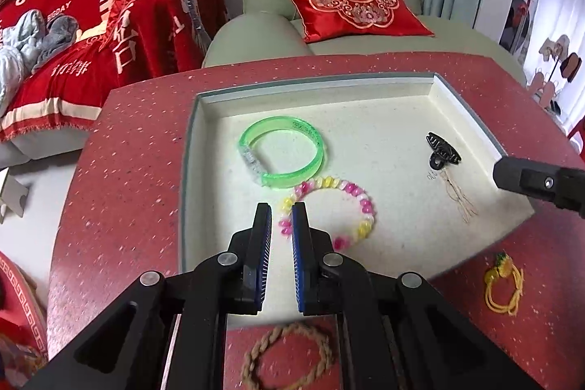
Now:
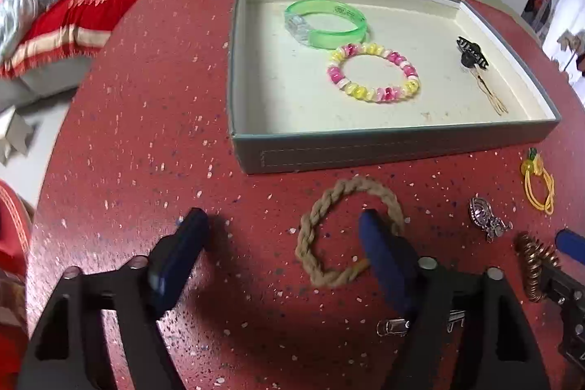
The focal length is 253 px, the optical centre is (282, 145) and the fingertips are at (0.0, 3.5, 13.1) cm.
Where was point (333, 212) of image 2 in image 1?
[272, 348]
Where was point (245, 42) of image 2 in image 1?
[200, 183]
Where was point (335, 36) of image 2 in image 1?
[288, 178]
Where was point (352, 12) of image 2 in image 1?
[310, 129]
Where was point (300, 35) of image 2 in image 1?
[254, 175]
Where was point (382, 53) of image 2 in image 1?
[339, 185]
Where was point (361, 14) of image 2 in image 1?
[319, 135]
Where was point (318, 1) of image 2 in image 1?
[275, 120]
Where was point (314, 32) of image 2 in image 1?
[267, 176]
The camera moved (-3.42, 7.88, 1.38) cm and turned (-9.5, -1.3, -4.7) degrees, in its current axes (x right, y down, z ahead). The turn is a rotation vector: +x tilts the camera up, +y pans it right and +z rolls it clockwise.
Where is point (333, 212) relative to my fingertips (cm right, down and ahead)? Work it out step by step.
Same point in image 1: (272, 348)
Lens distortion: too large to triangulate
Depth by eye ~ 12.7 cm
Right of the camera = (x - centre x) * depth / focal length = (333 - 282) * 12.7 / 253 = 2.6 cm
Down from the camera = (y - centre y) * depth / focal length = (212 - 145) * 12.7 / 253 = 3.4 cm
Offset = (right, down, depth) - fingertips = (2.6, 3.4, 12.7) - (0.0, 3.5, 13.1) = (2.6, -0.1, -0.4) cm
Between the fingers? maybe
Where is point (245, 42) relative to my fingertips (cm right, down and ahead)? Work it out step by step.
Same point in image 1: (200, 183)
Lens distortion: too large to triangulate
Depth by eye ~ 19.0 cm
Right of the camera ~ -3.0 cm
Down from the camera ~ -8.3 cm
Offset = (right, down, depth) - fingertips = (-3.0, -8.3, 19.0) - (0.0, 3.5, 13.1) = (-3.0, -11.8, 5.9) cm
Between the fingers? no
